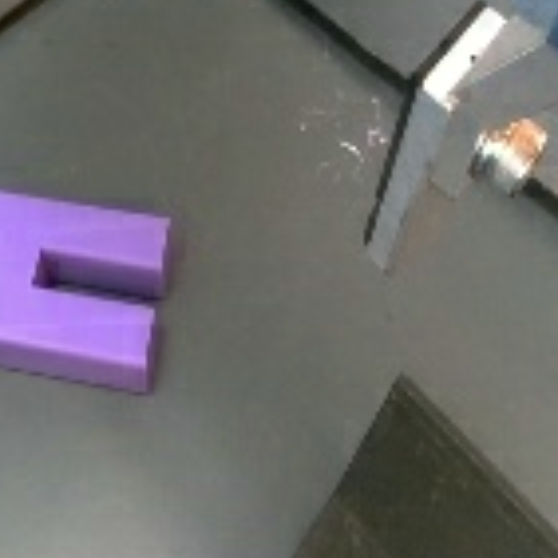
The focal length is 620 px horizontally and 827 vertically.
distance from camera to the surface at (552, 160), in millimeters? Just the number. 294
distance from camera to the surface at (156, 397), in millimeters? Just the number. 245
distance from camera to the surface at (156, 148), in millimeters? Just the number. 295
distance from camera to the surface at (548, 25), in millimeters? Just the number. 101
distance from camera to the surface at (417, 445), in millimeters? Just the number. 217
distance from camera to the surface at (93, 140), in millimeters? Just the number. 293
